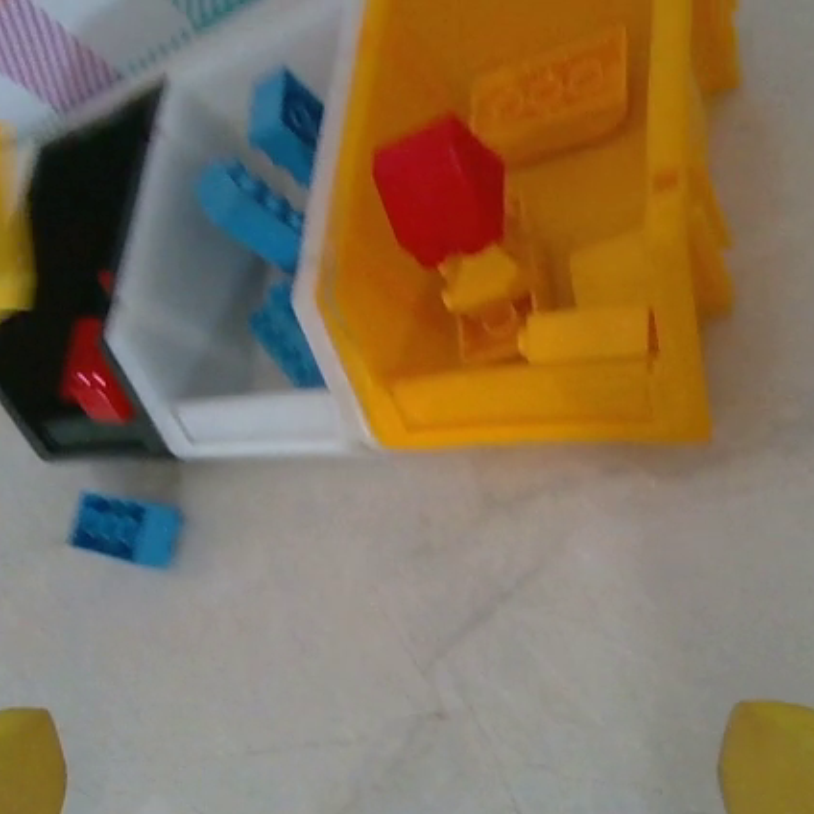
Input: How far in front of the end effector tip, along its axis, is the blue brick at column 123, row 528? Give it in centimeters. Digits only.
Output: 26.1
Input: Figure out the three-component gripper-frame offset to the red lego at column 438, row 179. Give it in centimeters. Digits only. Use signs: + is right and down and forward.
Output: +1.7, -4.7, +18.2
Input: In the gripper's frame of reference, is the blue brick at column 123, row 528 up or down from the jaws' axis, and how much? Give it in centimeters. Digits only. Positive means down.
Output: +12.9
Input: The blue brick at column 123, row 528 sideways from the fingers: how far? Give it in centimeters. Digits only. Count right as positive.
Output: -13.2
